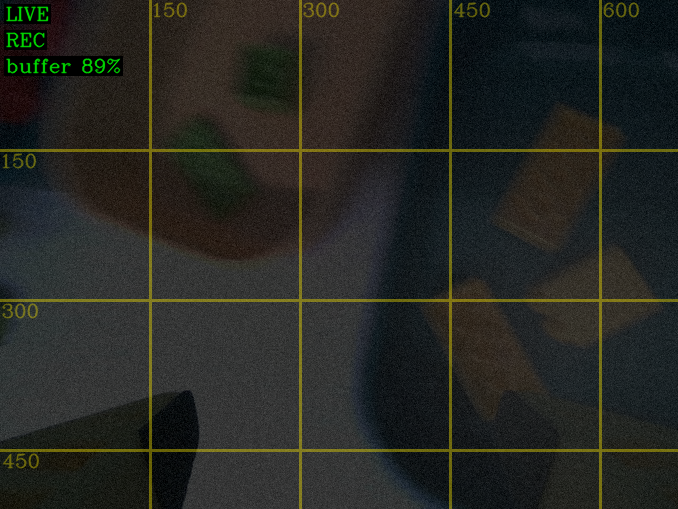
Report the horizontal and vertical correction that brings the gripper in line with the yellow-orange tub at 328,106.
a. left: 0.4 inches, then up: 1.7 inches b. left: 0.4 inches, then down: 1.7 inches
a
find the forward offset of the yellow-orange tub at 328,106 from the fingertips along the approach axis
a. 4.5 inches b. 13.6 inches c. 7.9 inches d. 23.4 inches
c
